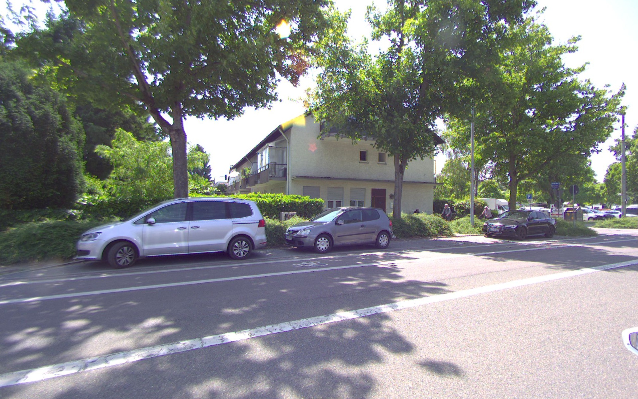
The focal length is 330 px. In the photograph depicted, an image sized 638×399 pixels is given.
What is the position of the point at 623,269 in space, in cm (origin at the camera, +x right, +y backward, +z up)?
(705, -763, -151)

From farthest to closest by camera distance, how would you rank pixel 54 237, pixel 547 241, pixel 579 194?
1. pixel 579 194
2. pixel 547 241
3. pixel 54 237

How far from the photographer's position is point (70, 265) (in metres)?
7.92

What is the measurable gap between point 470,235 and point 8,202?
64.2 ft

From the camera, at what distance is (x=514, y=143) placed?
1945 centimetres

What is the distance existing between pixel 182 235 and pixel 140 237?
38.4 inches

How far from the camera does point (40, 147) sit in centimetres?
1213

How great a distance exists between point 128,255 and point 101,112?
20.1 m

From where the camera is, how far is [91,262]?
8294 mm

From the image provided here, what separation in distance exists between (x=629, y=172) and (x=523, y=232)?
24536 millimetres

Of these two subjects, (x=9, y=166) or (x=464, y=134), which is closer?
(x=9, y=166)

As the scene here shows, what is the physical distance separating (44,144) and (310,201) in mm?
11451

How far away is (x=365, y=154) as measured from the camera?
80.3 ft

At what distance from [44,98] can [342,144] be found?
16500 millimetres

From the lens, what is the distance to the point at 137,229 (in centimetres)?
805

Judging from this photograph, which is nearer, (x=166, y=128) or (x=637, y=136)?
(x=166, y=128)

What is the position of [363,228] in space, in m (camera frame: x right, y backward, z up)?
(1.49, -11.54, -0.90)

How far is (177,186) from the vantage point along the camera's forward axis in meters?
11.4

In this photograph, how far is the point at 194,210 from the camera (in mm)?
8721

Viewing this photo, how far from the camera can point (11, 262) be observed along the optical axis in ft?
26.4

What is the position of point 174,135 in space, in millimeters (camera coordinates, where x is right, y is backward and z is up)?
(-5093, -11339, 2218)

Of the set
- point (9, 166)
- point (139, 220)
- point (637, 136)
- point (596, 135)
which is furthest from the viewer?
point (637, 136)
